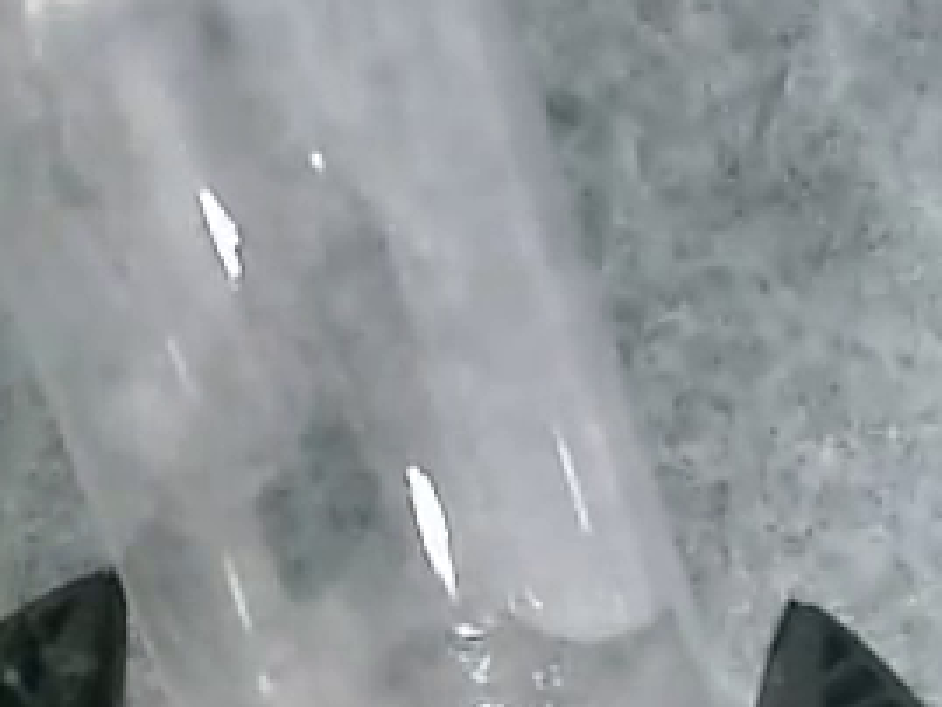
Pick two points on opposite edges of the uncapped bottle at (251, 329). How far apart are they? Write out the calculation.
True span ≈ 5.1 cm
Endpoints: (47, 391), (577, 232)
Apparent span = √((577 - 47)² + (391 - 232)²) = 553 px
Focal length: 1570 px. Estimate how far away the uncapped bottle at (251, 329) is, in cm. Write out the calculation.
Distance from the camera = focal length · true span / apparent span = 1570 · 5.1 / 553 = 14.5 cm
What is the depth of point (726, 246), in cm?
15.5
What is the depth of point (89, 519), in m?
0.143
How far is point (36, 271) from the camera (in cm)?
13.4
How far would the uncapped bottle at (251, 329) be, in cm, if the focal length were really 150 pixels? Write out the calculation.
Distance from the camera = focal length · true span / apparent span = 150 · 5.1 / 553 = 1.4 cm
